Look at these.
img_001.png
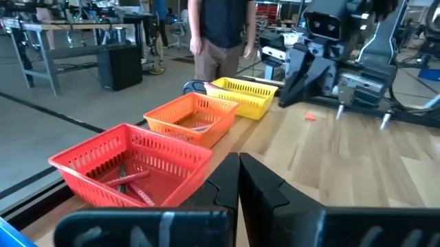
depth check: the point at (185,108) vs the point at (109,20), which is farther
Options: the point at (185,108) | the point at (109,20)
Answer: the point at (109,20)
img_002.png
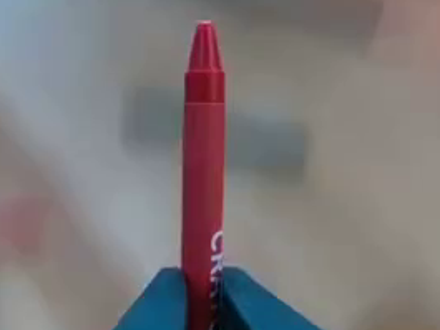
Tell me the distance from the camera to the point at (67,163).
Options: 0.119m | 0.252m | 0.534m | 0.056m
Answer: 0.252m
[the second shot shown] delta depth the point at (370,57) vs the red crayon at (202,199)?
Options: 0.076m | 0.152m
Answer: 0.152m
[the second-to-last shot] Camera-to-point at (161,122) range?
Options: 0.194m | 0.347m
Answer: 0.347m
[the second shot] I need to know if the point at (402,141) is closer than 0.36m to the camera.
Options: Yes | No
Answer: Yes
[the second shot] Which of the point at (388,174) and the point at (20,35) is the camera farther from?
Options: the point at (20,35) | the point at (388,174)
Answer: the point at (20,35)
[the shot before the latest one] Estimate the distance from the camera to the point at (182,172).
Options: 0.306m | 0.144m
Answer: 0.306m
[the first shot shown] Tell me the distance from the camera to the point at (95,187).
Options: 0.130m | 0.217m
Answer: 0.217m
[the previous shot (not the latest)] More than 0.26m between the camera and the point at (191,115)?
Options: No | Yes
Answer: Yes
